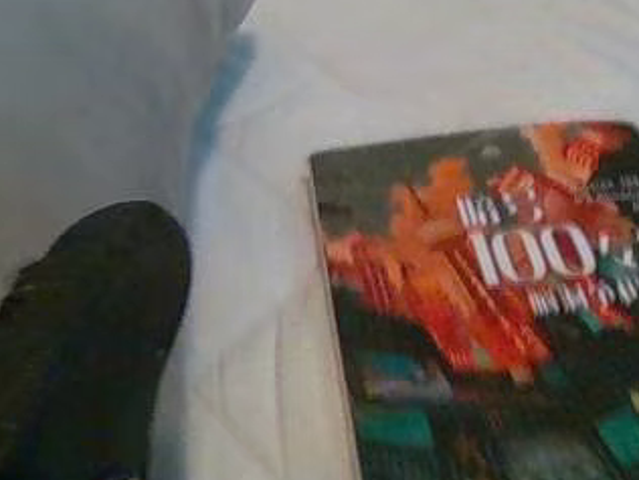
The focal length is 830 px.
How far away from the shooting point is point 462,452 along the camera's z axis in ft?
0.829

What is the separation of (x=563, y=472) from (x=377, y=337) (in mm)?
73

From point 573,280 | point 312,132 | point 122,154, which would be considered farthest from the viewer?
point 312,132

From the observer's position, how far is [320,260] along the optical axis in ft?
1.048

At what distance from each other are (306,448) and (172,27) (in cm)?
15.2

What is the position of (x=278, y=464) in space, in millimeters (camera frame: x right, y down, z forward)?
(-13, 70, 263)

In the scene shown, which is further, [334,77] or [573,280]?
[334,77]

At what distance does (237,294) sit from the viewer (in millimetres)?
307

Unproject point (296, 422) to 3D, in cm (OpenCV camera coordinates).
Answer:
(-0.7, 5.9, 27.3)

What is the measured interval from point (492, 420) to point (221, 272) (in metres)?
0.115

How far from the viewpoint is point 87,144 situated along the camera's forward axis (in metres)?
0.217

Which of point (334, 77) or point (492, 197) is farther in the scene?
point (334, 77)

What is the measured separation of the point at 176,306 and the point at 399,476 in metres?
0.165

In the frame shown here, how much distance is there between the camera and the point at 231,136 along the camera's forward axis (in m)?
0.372

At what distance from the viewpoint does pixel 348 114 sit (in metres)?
0.388

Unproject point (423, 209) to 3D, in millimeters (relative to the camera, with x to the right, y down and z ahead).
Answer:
(41, -12, 324)

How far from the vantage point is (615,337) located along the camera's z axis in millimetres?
281

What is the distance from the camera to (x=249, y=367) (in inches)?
11.24

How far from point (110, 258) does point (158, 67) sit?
0.635 ft

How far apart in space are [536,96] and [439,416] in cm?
20.5

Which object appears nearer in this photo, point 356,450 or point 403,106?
point 356,450

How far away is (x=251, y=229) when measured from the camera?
331 mm

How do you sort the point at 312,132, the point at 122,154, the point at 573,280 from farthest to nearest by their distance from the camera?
the point at 312,132, the point at 573,280, the point at 122,154
